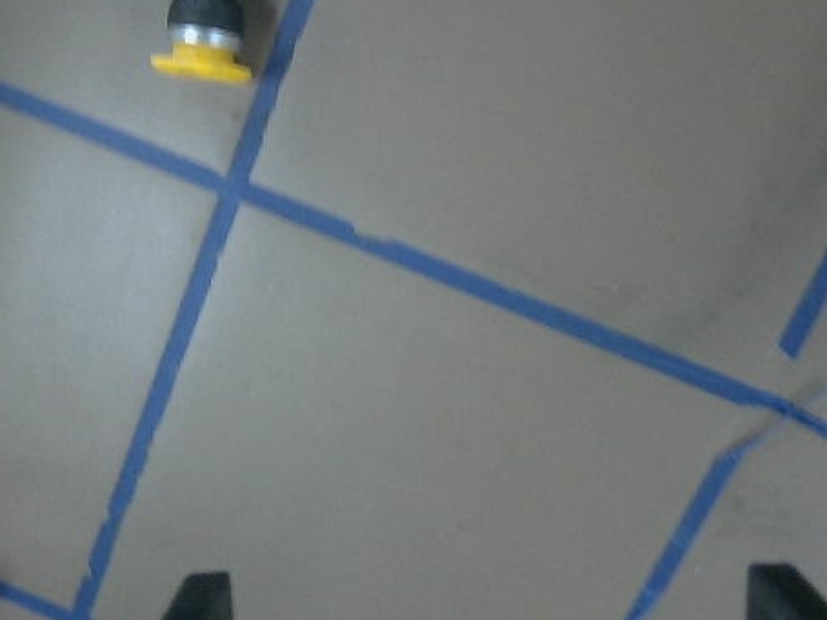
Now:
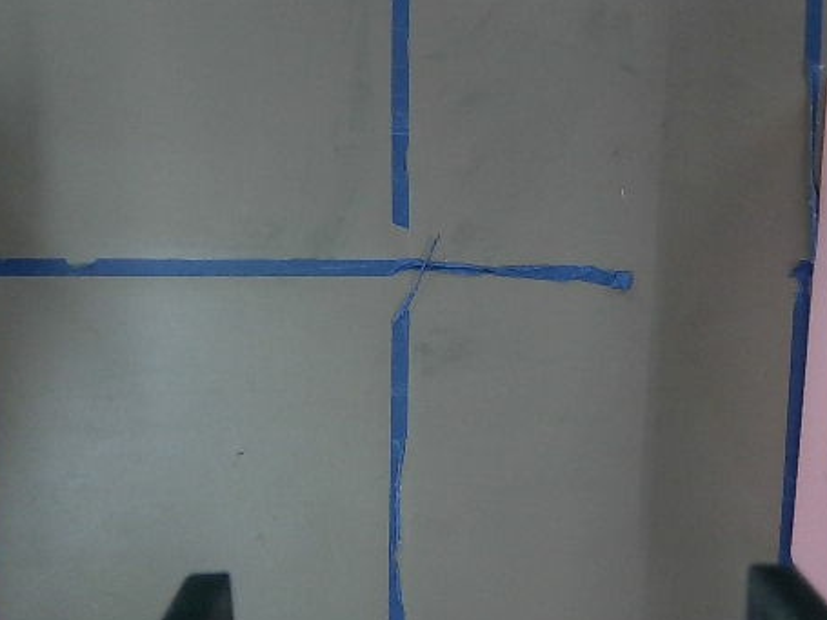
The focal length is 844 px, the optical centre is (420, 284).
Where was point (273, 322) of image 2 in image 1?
[569, 400]
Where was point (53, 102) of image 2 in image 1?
[420, 21]
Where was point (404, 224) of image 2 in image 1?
[791, 352]
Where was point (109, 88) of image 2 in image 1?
[500, 31]
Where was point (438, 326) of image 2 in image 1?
[768, 488]
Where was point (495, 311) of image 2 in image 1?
out of view
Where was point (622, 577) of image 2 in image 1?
out of view
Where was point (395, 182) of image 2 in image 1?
[805, 297]
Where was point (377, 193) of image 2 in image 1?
[775, 301]
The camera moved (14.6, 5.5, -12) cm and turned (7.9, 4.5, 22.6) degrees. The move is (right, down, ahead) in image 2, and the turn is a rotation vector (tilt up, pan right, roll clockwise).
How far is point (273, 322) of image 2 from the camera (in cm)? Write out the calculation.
In image 1: (569, 400)
Lens distortion: small
With the camera's turn undone = (569, 400) rotated by (-7.9, -4.5, -22.6) degrees = (562, 461)
Parallax in x = 562 - 273 = 289 px
Pixels from centre = 562 - 420 = 142 px
Depth = (focal length × move right - pixels from centre × move ahead) / parallax = (844 × 14.6 - 142 × (-12)) / 289 = (12322.4 - (-1704)) / 289 = 14026.4 / 289 = 48.5 cm
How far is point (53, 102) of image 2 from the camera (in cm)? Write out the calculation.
In image 1: (420, 21)
Lens distortion: small
With the camera's turn undone = (420, 21) rotated by (-7.9, -4.5, -22.6) degrees = (280, 172)
Parallax in x = 280 - 53 = 227 px
Pixels from centre = 280 - 420 = -140 px
Depth = (focal length × move right - pixels from centre × move ahead) / parallax = (844 × 14.6 - (-140) × (-12)) / 227 = (12322.4 - 1680) / 227 = 10642.4 / 227 = 46.9 cm
